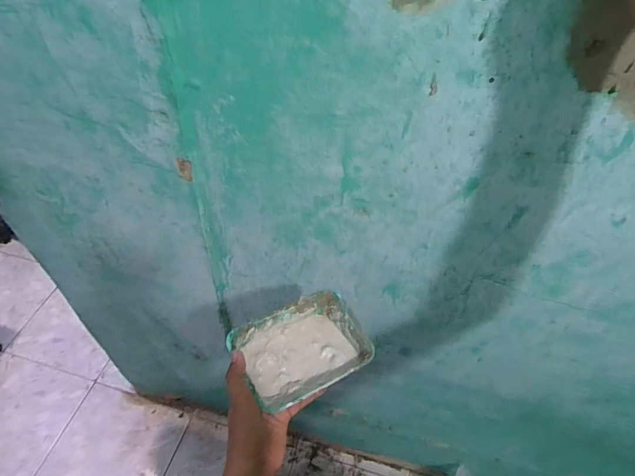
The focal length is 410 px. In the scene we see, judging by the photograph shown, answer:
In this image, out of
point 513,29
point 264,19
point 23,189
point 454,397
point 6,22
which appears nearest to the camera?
point 513,29

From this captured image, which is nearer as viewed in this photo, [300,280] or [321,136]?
[321,136]

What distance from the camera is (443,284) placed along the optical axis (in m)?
0.644

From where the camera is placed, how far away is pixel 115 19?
42.5cm

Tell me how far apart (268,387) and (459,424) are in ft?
2.502

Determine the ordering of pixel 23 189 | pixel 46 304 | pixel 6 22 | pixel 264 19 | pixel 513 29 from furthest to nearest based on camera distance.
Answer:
pixel 46 304, pixel 23 189, pixel 6 22, pixel 264 19, pixel 513 29

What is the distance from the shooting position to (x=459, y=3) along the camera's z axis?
348 mm

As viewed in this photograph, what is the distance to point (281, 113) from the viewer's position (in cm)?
48.1

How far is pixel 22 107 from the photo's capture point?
56.8 cm

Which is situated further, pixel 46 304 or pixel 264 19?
pixel 46 304

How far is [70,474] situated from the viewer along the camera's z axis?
4.549 ft

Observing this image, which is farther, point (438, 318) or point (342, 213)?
point (438, 318)

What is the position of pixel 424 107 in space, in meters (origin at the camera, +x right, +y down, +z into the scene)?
(0.113, -0.138, 0.430)

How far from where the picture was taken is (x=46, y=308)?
180.0 centimetres

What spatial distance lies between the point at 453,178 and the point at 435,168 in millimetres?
25

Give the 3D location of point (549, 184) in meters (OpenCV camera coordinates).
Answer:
(0.262, -0.061, 0.460)

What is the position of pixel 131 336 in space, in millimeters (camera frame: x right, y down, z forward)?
(-549, 291, 1198)

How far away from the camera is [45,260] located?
0.882 metres

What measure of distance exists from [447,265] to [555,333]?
23.6 centimetres

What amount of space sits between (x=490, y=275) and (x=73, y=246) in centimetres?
77.5

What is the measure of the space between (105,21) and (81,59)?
0.230 feet

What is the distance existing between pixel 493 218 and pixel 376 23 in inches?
11.12

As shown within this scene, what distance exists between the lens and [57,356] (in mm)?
1640
